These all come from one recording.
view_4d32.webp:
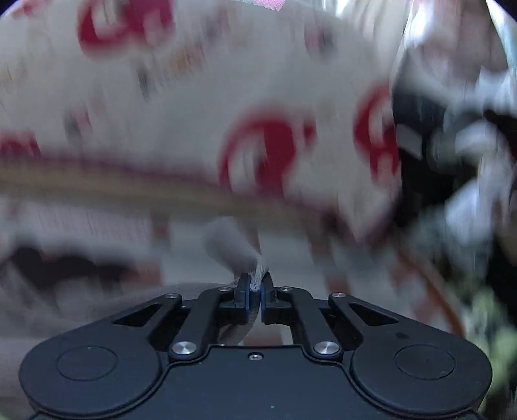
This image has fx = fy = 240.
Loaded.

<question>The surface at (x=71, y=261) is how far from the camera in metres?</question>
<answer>approx. 0.338 m</answer>
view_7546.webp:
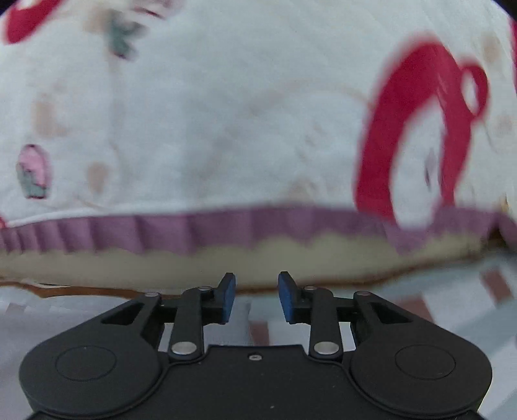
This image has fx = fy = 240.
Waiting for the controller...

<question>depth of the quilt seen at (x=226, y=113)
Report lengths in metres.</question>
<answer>approx. 0.178 m</answer>
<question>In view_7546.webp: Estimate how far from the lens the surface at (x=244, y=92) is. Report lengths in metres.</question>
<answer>approx. 0.169 m</answer>
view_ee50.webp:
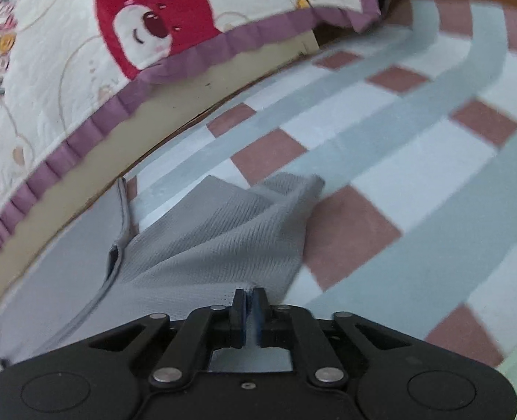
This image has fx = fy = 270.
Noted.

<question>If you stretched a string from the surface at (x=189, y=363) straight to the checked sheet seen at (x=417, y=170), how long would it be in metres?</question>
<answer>approx. 0.267 m</answer>
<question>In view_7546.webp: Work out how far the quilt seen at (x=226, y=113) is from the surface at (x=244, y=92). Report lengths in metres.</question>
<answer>approx. 0.022 m</answer>
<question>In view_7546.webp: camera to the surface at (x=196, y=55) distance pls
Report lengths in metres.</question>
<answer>approx. 0.148 m</answer>
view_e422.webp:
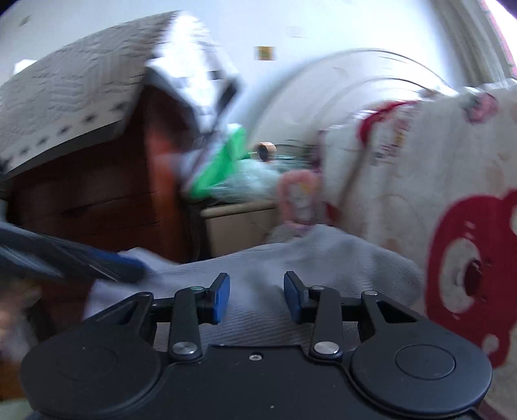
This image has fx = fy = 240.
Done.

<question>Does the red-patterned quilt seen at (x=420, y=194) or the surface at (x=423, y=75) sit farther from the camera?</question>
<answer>the surface at (x=423, y=75)</answer>
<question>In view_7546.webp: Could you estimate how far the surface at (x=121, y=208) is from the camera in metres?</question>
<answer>approx. 0.225 m</answer>
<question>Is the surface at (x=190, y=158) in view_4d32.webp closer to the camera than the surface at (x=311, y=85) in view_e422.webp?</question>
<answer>yep</answer>
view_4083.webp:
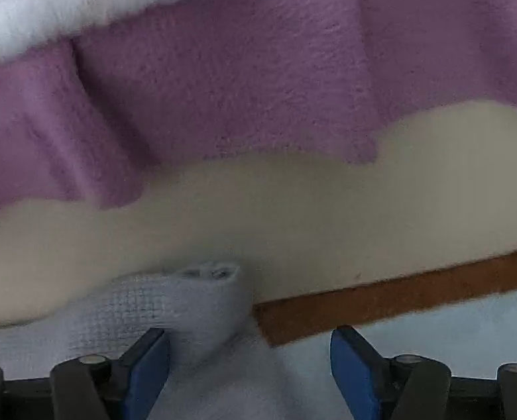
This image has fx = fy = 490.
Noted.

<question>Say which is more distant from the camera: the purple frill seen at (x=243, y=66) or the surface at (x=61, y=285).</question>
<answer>the surface at (x=61, y=285)</answer>
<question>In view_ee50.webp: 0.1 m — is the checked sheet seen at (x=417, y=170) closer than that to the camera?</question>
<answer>nope</answer>
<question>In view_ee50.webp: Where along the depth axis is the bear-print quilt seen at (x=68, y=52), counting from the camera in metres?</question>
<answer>approx. 0.307 m</answer>
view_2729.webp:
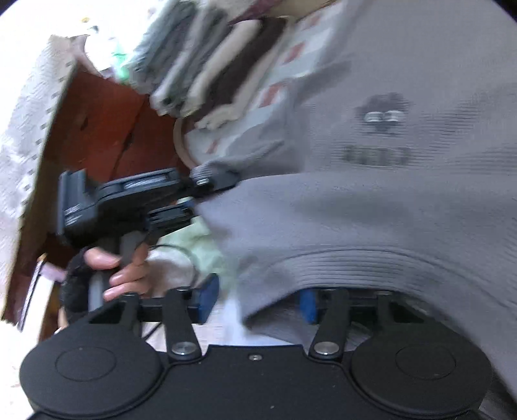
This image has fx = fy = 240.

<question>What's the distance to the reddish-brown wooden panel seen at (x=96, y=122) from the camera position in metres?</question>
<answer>approx. 0.633 m</answer>
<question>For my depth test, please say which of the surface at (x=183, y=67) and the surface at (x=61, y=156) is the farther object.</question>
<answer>the surface at (x=61, y=156)</answer>
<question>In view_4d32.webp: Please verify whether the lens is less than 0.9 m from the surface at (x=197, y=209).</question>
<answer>yep</answer>
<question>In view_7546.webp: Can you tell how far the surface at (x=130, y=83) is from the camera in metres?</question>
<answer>approx. 0.156 m</answer>
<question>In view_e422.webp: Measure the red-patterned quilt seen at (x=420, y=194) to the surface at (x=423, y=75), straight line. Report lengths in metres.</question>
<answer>approx. 1.375 m</answer>
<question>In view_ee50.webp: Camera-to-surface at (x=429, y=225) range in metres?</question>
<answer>approx. 0.205 m</answer>
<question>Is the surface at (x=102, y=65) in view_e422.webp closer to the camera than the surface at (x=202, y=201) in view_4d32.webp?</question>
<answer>yep</answer>
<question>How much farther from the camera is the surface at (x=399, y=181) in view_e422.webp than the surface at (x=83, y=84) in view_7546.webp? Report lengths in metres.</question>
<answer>0.260 m</answer>
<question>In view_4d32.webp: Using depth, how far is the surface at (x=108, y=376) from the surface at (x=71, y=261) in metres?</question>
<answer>approx. 0.414 m</answer>
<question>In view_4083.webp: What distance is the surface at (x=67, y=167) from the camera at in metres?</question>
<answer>approx. 0.118 m</answer>
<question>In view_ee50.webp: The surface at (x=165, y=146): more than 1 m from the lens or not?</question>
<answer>nope</answer>
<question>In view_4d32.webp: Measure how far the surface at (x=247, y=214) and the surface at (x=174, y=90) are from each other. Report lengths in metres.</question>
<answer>approx. 0.335 m</answer>
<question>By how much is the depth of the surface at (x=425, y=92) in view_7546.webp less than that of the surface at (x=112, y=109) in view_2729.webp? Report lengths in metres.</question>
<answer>0.481 m</answer>
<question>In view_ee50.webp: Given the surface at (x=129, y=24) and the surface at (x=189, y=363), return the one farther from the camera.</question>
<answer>the surface at (x=129, y=24)</answer>
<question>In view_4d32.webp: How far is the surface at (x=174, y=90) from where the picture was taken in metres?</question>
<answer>approx. 0.413 m</answer>
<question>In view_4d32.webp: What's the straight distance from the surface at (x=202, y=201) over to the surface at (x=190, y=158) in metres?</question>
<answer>approx. 0.115 m</answer>
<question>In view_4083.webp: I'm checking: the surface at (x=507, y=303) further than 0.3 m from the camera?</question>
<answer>nope</answer>
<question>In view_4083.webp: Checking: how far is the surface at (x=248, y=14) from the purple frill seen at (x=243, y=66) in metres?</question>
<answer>approx. 0.012 m</answer>
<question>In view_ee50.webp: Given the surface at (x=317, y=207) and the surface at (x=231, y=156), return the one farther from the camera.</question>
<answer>the surface at (x=231, y=156)</answer>
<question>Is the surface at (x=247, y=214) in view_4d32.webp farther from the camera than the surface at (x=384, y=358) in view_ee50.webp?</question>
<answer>yep</answer>
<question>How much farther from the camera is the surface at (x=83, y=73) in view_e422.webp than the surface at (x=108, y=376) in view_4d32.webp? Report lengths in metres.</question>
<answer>0.208 m</answer>
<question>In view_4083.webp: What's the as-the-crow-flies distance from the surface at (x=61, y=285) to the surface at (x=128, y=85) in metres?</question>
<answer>approx. 0.085 m</answer>
